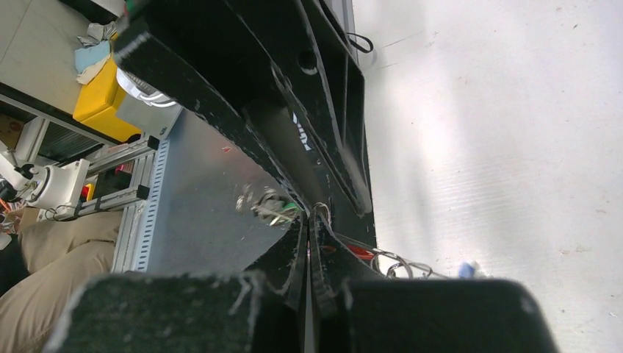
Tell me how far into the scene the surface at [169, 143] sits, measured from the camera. 72.2 centimeters
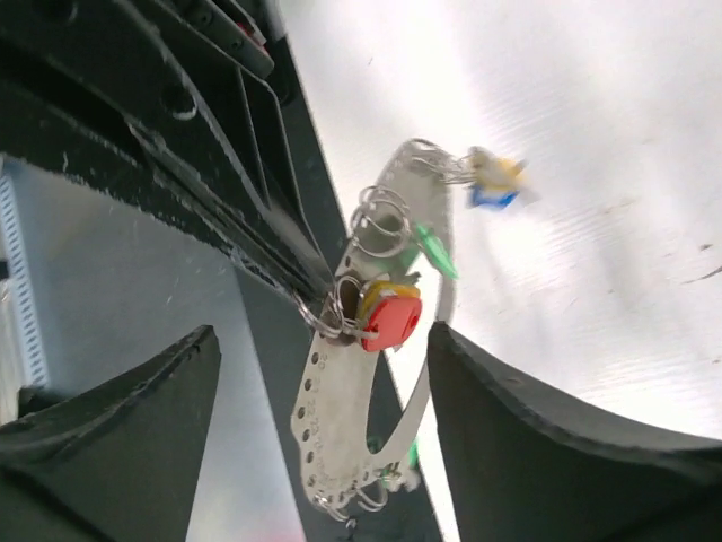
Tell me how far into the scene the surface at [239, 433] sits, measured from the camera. 46.9 centimeters
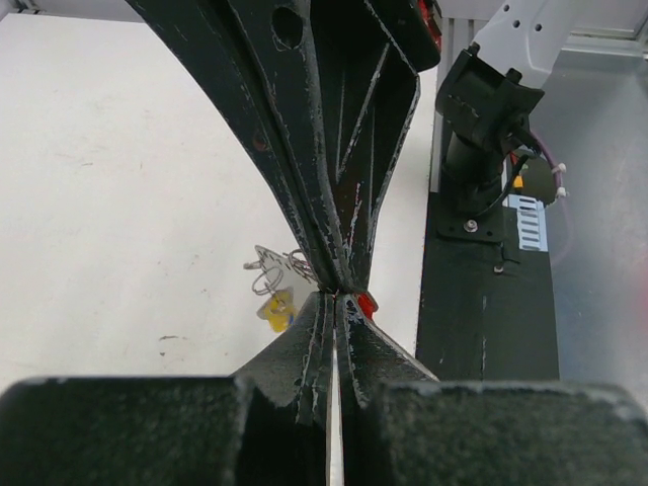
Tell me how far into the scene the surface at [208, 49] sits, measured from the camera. 11.0 centimeters
